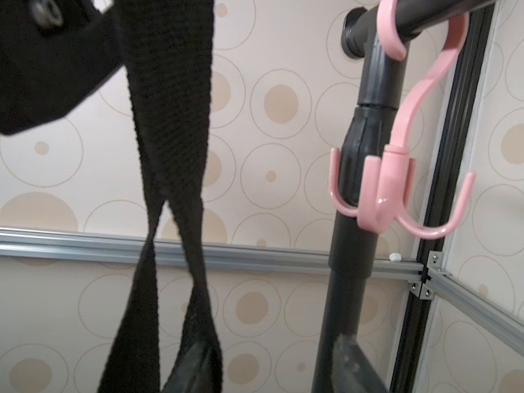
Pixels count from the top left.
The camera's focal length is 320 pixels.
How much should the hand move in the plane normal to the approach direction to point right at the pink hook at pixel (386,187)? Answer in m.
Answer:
Move 0.054 metres right and 0.014 metres up.
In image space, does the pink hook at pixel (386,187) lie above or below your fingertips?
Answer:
The pink hook at pixel (386,187) appears above the fingertips in the 2D image.
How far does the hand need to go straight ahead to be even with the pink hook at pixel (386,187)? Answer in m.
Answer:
About 0.073 metres, forward only.
